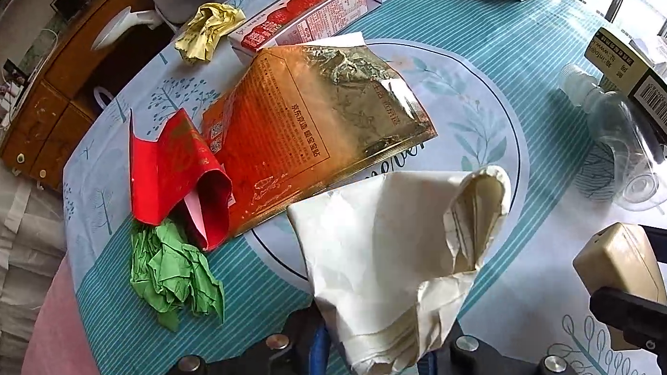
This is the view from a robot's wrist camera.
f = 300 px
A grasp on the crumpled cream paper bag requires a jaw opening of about 52 mm.
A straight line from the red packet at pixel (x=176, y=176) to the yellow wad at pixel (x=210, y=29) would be 186 mm long.
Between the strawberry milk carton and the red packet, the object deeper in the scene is the strawberry milk carton.
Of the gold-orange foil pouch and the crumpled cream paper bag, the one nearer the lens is the crumpled cream paper bag.
